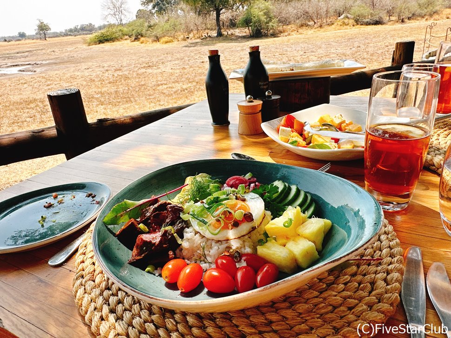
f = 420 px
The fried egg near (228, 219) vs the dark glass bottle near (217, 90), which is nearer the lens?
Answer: The fried egg
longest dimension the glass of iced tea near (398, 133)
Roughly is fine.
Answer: About 149 millimeters
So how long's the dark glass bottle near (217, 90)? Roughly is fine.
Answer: About 151 millimeters
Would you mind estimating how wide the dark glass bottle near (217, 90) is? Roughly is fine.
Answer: About 43 millimeters
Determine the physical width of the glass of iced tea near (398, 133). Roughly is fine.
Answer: About 65 millimeters
